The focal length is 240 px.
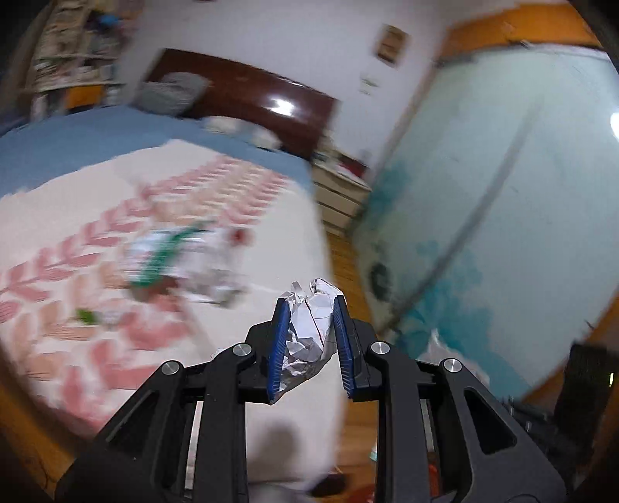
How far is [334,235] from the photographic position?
82.41 inches

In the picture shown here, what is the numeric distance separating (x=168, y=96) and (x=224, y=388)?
199.3cm

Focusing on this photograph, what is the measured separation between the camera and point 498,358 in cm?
55.4

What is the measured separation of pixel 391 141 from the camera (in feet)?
6.728

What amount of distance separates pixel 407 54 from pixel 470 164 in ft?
5.150

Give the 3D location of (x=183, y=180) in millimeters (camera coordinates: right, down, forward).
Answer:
(-417, -227, 694)

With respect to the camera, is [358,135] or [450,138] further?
[358,135]

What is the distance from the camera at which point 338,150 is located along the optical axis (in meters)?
2.023

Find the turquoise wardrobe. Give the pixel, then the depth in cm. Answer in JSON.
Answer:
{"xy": [503, 193], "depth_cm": 74.2}

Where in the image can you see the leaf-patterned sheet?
(77,231)

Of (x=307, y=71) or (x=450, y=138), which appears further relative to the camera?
(x=307, y=71)

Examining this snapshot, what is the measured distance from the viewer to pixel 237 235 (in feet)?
1.147

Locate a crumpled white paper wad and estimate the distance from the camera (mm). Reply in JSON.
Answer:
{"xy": [309, 328], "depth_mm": 119}

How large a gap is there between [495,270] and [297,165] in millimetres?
1365

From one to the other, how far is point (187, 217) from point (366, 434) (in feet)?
3.217

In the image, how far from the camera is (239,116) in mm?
1712

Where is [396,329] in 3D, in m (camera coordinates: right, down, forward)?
(0.461, 0.429, 1.145)

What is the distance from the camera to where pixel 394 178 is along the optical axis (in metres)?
1.770

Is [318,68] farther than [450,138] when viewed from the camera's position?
Yes

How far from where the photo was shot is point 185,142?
1.006 m
